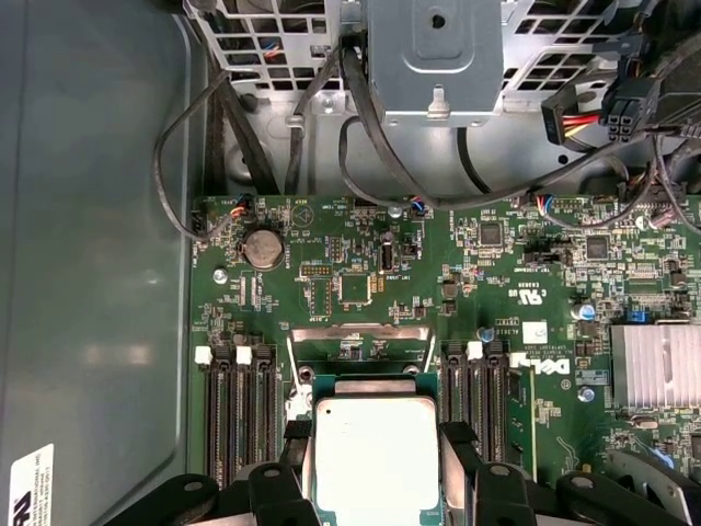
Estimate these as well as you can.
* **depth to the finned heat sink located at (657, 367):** 22 cm
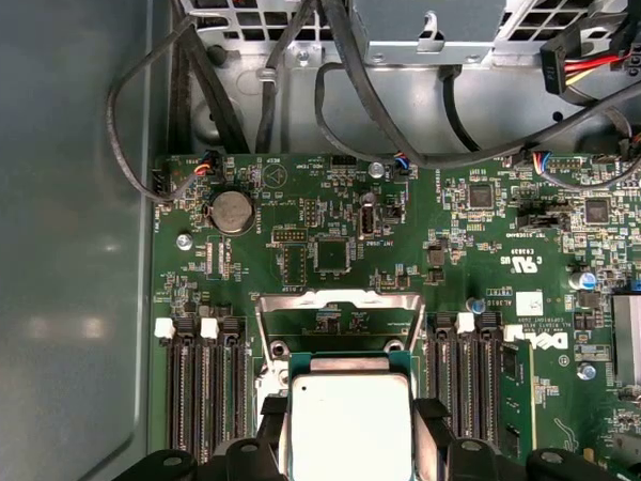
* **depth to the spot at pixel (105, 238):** 17 cm
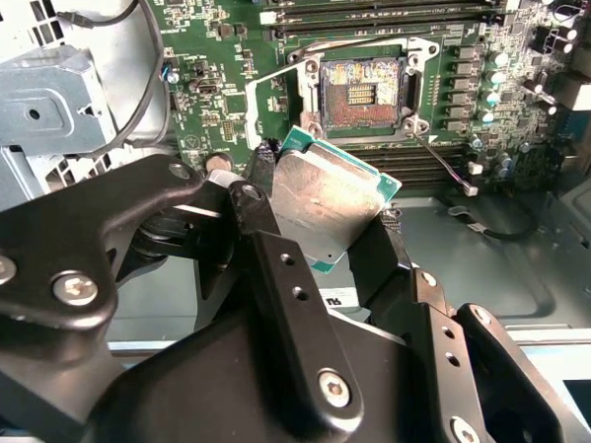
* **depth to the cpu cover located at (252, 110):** 29 cm
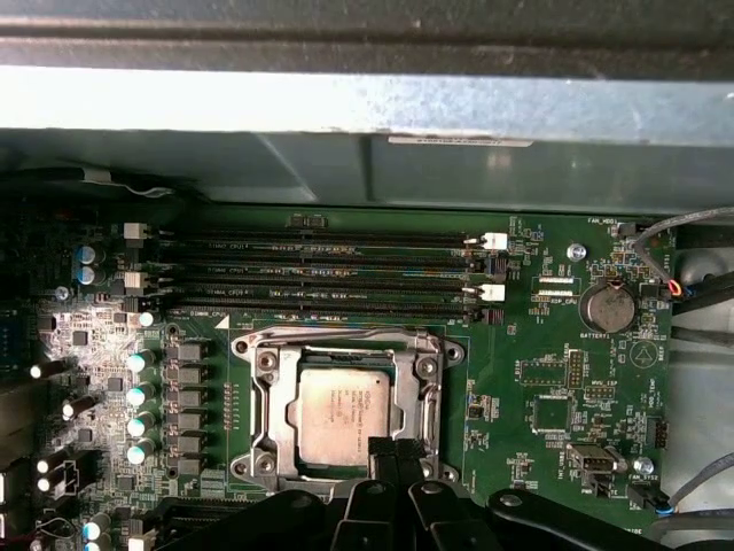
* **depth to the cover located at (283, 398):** 20 cm
